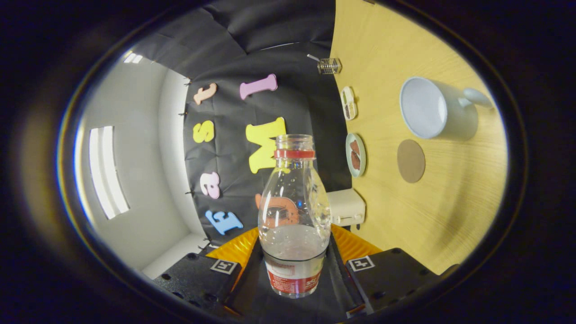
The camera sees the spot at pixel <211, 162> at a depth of 1.050 metres.
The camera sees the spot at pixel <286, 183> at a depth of 0.098 metres.
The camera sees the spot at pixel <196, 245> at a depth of 1.064 metres.
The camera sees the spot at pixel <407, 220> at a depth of 0.241 metres.
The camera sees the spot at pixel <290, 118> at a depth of 0.849 metres.
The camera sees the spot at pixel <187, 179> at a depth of 1.177 metres.
